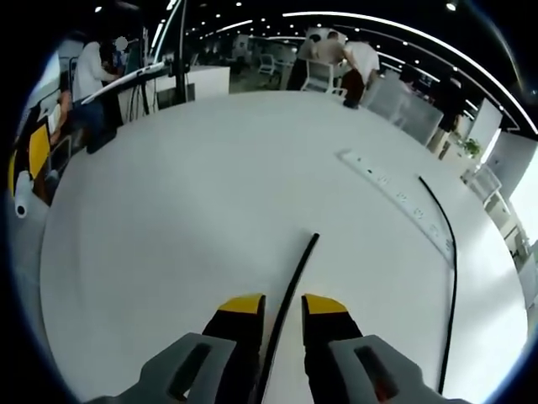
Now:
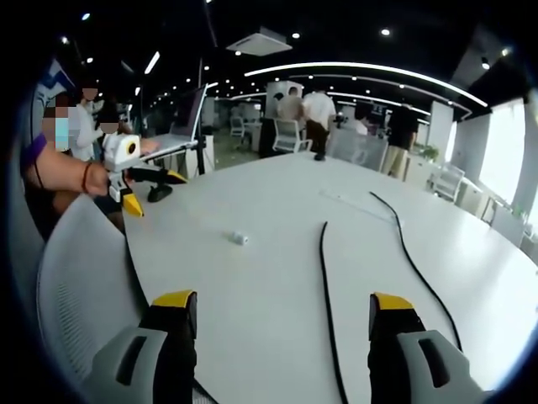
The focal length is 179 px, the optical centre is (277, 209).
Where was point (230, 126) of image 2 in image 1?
[260, 63]
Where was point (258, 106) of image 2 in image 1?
[295, 49]
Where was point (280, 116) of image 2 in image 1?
[314, 58]
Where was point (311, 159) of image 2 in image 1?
[339, 103]
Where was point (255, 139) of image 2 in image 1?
[284, 79]
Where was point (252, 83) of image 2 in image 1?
[291, 25]
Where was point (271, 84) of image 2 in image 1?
[312, 29]
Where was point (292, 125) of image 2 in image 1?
[326, 69]
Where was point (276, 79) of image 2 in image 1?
[319, 25]
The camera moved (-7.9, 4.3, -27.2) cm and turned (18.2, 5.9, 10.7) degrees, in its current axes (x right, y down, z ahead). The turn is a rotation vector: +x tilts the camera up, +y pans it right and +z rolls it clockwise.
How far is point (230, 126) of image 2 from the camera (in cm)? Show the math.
Same point in image 1: (260, 63)
Lens distortion: too large to triangulate
Depth ≈ 469.6 cm
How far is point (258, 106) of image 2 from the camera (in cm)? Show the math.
Same point in image 1: (295, 49)
Lens distortion: too large to triangulate
Depth ≈ 461.4 cm
